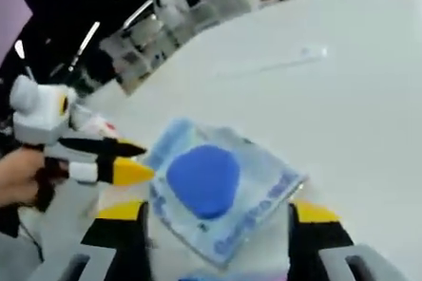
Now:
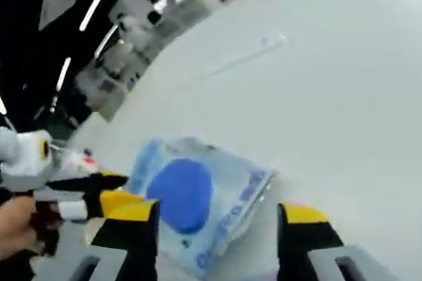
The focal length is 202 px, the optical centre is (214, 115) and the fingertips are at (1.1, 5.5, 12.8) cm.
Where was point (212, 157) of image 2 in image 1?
[245, 150]
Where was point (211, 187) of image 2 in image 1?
[238, 178]
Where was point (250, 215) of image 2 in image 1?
[278, 211]
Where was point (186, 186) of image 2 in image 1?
[212, 173]
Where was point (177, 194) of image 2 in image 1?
[200, 178]
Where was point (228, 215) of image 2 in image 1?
[256, 208]
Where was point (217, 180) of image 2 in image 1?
[245, 173]
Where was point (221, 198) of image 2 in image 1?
[249, 191]
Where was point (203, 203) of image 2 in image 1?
[228, 192]
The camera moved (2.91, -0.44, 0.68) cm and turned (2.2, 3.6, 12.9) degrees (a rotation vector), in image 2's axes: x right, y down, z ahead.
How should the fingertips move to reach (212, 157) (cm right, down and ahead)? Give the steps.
Match in image 1: (245, 150)
Lens distortion: small
Without the rotation = (245, 150) rotated by (-2.2, -3.6, -12.9) degrees = (240, 151)
Shift in x = 240 - 212 = 28 px
Pixels from centre = 240 - 214 = 26 px
Depth = (focal length * move right - pixels from centre * move ahead) / shift = (202 * 2.91 - 26 * 0.68) / 28 = (587.82 - 17.68) / 28 = 570.14 / 28 = 20.4 cm
Right of the camera = (x - centre x) * depth / focal length = (212 - 214) * 20.4 / 202 = -0.2 cm
Down from the camera = (y - centre y) * depth / focal length = (157 - 115) * 20.4 / 202 = 4.2 cm
Offset = (right, down, depth) - fingertips = (-0.2, 4.2, 20.4) - (1.1, 5.5, 12.8) = (-1.3, -1.3, 7.6) cm
If I closed now, would that point be between the fingertips? no
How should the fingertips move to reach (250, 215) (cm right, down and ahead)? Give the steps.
Match in image 1: (278, 211)
Lens distortion: too large to triangulate
Depth: about 13.4 cm
Right of the camera: about 2.6 cm
Down from the camera: about 7.4 cm
Offset = (right, down, depth) - fingertips = (2.6, 7.4, 13.4) - (1.1, 5.5, 12.8) = (1.5, 1.9, 0.6) cm
If I closed now, would that point be between the fingertips? no
